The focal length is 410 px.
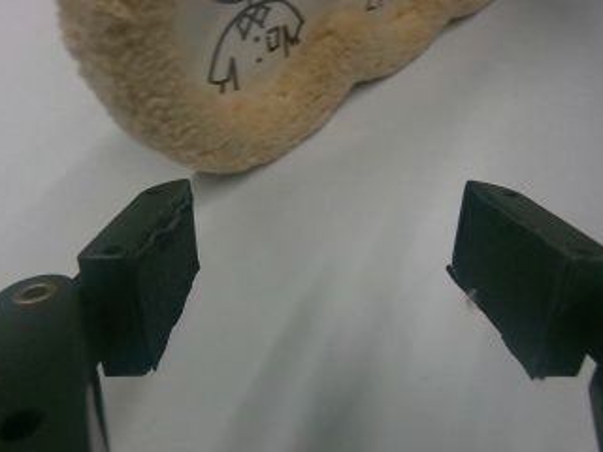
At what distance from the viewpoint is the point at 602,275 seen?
0.067m

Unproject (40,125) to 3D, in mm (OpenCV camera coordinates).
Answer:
(-126, -49, 195)

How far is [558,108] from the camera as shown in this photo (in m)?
0.204

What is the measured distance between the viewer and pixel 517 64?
22.4 centimetres

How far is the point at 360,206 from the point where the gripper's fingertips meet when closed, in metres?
0.063

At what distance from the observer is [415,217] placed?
16.4cm

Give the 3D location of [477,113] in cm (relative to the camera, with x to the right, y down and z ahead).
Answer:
(8.6, -5.5, 20.0)

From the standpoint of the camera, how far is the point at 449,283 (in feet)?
0.485

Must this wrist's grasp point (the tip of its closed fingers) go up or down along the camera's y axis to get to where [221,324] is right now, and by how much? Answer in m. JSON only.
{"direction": "down", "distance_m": 0.038}

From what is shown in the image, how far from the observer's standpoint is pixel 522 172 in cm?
17.8

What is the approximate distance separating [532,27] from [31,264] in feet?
0.959

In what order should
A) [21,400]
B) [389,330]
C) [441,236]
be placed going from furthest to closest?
[441,236] → [389,330] → [21,400]

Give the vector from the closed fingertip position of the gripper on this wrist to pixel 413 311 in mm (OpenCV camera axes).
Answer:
(34, 34, 34)

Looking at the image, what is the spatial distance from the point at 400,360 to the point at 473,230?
60 mm

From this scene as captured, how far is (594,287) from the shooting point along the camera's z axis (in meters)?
0.068

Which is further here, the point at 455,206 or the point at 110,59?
the point at 455,206

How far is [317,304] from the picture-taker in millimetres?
143

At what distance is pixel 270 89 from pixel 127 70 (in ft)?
0.230

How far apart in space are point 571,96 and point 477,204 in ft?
0.550

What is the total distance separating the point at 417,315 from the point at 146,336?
96mm

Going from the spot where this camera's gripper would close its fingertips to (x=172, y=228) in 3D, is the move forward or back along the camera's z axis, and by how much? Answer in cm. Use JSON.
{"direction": "back", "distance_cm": 2.2}

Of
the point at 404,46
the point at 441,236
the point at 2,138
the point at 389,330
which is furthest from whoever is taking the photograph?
the point at 404,46

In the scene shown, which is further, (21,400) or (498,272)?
(498,272)

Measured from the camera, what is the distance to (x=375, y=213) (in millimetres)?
165

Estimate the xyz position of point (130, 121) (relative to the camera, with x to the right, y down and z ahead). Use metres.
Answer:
(-0.055, -0.034, 0.131)

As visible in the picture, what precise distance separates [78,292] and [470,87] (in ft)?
0.681
